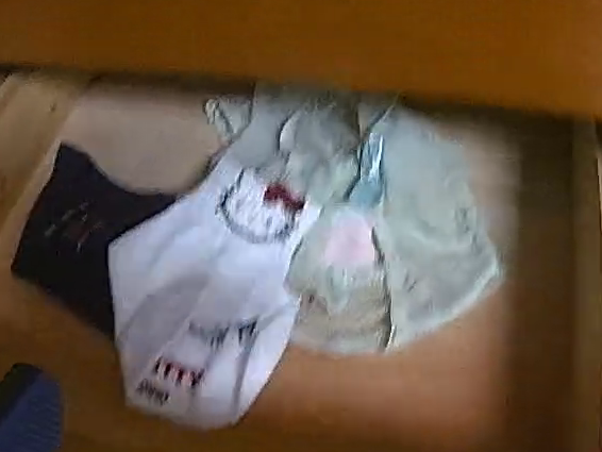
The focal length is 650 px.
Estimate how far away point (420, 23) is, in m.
0.264
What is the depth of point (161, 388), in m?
0.305
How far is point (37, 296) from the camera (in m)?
0.349
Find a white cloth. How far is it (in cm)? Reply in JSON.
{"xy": [201, 298], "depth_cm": 31.9}
